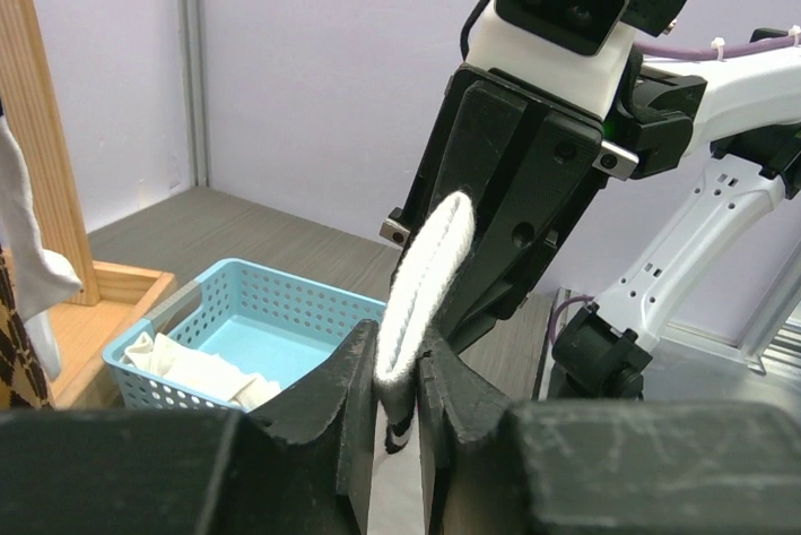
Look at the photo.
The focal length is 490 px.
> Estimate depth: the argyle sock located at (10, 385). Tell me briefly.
The estimated depth of the argyle sock located at (10, 385) from the camera is 26.6 centimetres.
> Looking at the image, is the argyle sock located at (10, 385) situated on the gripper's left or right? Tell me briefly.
To line up with the argyle sock located at (10, 385), the gripper must shift left.
